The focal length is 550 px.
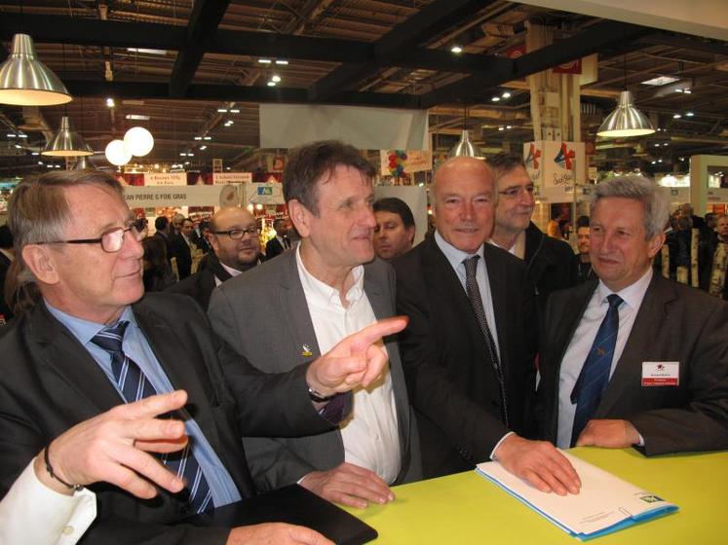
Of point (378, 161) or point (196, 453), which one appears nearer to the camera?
point (196, 453)

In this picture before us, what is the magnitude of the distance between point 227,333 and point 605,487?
51.2 inches

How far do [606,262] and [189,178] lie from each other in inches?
709

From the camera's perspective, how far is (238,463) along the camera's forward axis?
1.67m

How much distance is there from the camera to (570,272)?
12.1ft

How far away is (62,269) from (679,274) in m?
6.65

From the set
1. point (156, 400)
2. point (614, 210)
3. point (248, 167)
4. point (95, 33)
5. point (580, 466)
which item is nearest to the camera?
point (156, 400)

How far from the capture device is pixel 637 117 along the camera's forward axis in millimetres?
6938

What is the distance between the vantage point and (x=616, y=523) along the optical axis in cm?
118

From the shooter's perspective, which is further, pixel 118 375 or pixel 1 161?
pixel 1 161

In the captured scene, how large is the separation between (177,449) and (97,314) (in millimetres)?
683

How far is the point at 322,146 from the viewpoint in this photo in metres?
2.08

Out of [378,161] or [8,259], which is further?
[378,161]

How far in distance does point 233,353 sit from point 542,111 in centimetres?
804

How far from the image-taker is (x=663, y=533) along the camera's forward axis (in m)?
1.17

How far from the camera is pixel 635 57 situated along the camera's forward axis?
10461 millimetres

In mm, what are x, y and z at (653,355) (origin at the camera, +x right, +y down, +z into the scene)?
(989, 285, 1889)

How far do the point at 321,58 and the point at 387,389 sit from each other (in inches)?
148

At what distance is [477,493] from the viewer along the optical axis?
136 centimetres

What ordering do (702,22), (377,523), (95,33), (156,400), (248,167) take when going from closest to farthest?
(156,400)
(377,523)
(95,33)
(702,22)
(248,167)

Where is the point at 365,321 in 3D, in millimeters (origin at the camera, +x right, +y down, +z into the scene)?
(8, 190, 2129)

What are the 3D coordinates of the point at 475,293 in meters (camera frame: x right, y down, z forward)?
(0.47, 0.09, 2.36)

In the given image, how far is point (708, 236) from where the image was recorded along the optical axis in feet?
23.7
